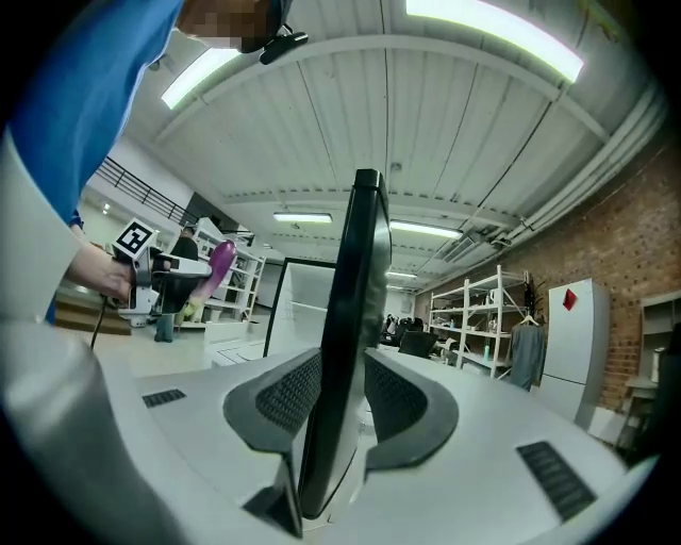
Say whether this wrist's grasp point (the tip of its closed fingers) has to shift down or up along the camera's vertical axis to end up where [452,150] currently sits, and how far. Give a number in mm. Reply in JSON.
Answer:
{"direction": "up", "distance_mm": 1396}

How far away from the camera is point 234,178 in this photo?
2.395 meters

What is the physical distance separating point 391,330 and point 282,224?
5.169m

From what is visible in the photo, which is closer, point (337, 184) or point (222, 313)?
point (337, 184)

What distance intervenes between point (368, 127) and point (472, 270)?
405.4 centimetres

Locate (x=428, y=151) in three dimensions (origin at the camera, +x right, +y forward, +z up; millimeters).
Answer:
(961, 1457, 1359)

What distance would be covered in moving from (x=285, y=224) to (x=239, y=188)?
1.455 metres

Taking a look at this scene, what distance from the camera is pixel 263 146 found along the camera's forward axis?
1.725m

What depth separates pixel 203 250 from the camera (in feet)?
8.076

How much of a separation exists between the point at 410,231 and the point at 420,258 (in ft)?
3.818

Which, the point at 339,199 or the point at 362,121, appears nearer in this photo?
the point at 362,121

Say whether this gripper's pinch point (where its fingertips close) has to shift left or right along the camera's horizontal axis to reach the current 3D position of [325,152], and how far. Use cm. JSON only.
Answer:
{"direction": "left", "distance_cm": 23.8}

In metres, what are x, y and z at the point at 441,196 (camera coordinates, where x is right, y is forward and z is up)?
(1.459, 2.072, 1.117)

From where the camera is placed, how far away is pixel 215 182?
99.18 inches

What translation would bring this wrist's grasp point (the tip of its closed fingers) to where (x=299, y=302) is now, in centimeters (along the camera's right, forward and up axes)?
(-21.5, 66.9, -10.9)

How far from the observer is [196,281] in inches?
9.52

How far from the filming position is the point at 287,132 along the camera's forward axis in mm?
1520

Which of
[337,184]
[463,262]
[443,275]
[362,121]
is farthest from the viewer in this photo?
[443,275]

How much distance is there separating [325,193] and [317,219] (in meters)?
0.479

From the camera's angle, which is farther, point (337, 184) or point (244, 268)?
point (244, 268)

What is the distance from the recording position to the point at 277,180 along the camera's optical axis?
7.889 feet

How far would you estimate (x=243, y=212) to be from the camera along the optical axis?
3.605 m

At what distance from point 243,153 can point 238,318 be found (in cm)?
375.8

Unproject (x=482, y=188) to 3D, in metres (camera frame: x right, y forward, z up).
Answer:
(1.909, 1.654, 1.127)

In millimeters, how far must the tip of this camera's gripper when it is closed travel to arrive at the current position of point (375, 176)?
182

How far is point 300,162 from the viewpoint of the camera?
1.985 meters

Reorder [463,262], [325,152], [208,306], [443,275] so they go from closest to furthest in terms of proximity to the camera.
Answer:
[325,152] < [208,306] < [463,262] < [443,275]
